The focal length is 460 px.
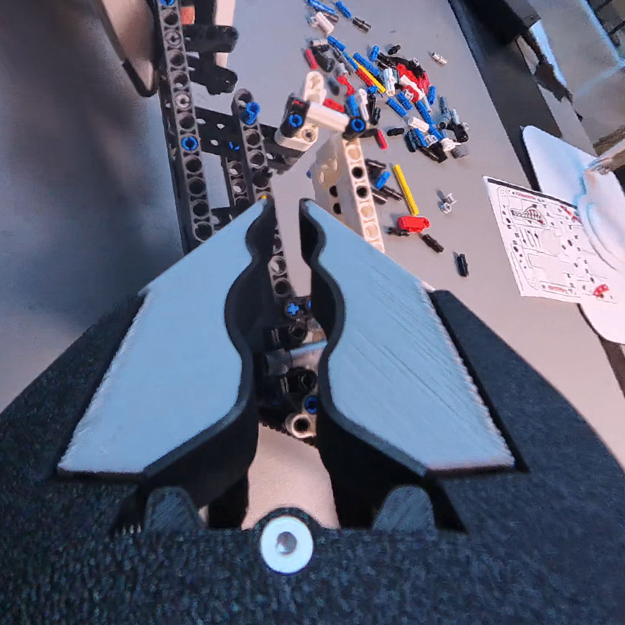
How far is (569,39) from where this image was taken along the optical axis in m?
2.972

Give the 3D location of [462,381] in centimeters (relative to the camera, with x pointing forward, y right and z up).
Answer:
(8.0, 2.5, -1.0)

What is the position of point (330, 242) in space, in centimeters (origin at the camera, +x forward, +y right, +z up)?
(11.2, 0.4, 1.9)

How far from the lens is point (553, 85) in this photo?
540mm

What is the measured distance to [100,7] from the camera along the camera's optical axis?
152mm

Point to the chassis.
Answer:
(186, 118)

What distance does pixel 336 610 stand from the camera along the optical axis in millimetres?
52

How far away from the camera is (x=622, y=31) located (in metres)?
3.646

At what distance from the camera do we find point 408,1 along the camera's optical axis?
0.421 m

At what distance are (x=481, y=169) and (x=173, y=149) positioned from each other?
11.95 inches

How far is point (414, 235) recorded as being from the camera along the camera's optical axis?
12.09 inches

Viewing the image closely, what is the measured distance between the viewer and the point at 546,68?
53.6 cm
